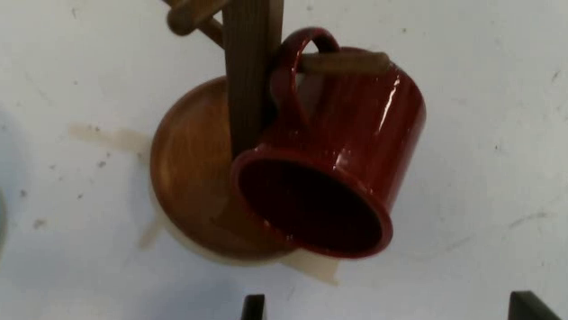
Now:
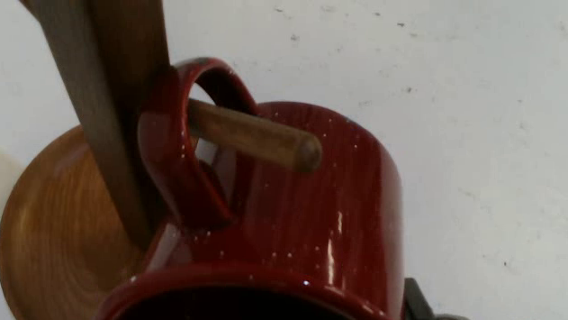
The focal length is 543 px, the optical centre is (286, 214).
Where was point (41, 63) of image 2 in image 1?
[133, 64]
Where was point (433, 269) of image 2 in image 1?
[441, 159]
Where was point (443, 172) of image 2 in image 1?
[439, 88]
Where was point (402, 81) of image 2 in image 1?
[398, 24]
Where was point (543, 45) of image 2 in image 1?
out of view
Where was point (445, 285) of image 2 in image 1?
[451, 169]
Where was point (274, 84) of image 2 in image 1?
hidden
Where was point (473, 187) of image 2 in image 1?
[464, 95]
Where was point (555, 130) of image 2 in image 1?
[524, 39]
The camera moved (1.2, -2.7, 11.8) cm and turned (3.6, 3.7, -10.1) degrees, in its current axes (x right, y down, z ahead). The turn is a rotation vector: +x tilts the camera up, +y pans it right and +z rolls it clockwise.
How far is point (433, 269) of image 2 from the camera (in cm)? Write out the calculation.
Match in image 1: (441, 159)
Lens distortion: small
Corrected for the turn = (441, 159) rotated by (-3.6, -3.7, 10.1) degrees = (408, 218)
Shift in y = 218 − 269 = -51 px
Pixels from centre = 218 − 214 = 4 px
Depth = (focal length × move down − pixels from centre × move ahead) / shift = (543 × (-2.7) − 4 × 11.8) / (-51) = (-1466.1 − 47.2) / (-51) = -1513.3 / (-51) = 29.7 cm
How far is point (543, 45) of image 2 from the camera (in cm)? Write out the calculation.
Match in image 1: out of view, so can't triangulate
Estimated depth ≈ 38.7 cm
